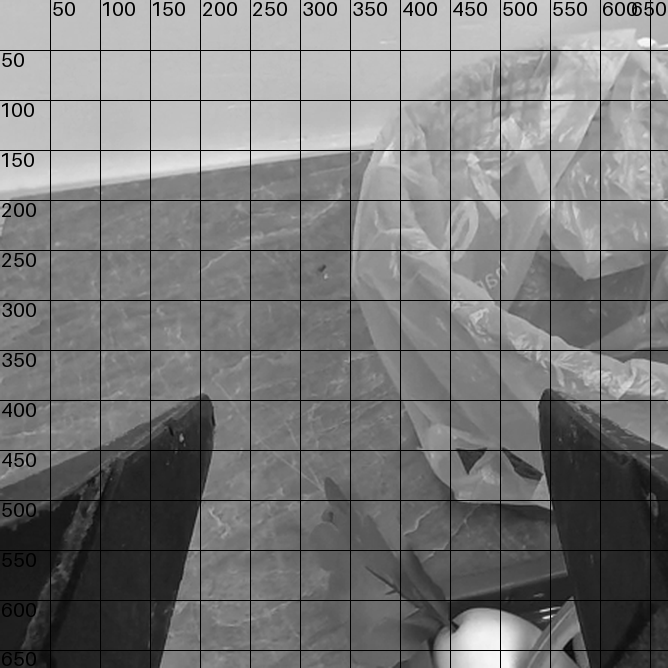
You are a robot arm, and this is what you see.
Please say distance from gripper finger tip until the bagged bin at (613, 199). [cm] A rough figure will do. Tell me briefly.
Straight-line range from the fingertips to the bagged bin at (613, 199): 26 cm.
